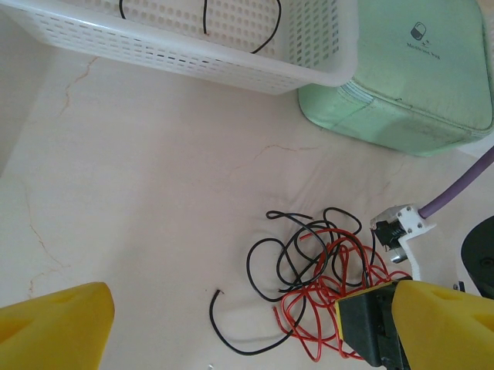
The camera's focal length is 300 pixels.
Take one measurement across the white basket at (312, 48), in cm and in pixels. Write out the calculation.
Actual size: about 30.2 cm
Edges: (58, 47), (356, 47)
Apparent size = 356 - 58 = 298 px
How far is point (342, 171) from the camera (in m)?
0.402
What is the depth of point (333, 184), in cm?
39.3
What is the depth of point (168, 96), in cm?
33.9
